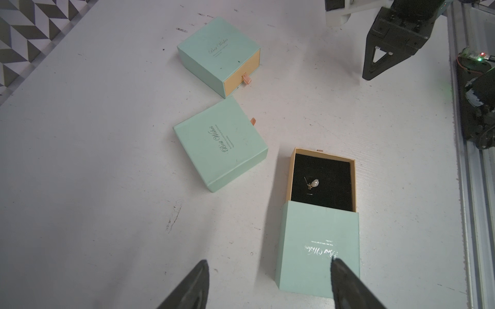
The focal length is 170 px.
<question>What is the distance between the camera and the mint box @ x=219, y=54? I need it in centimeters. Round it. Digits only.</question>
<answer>26</answer>
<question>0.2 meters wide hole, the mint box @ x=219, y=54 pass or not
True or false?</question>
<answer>true</answer>
